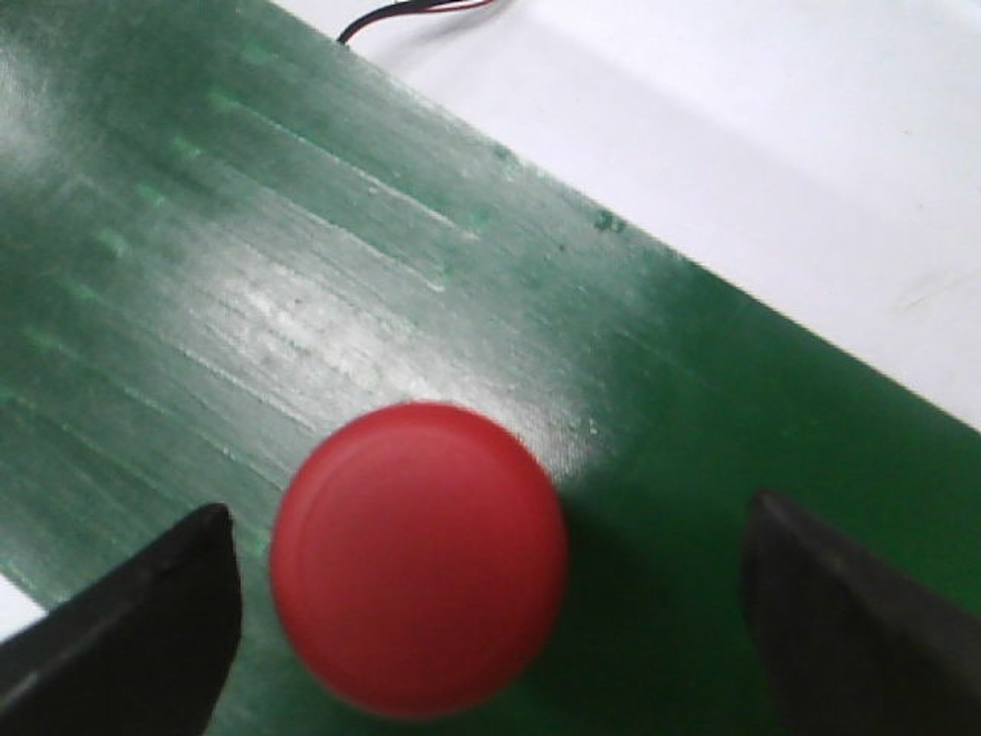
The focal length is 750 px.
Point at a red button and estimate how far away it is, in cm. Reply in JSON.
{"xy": [420, 532], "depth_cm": 10.6}
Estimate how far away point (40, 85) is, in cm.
19.7
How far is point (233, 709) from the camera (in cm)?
16.4
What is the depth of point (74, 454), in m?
0.177
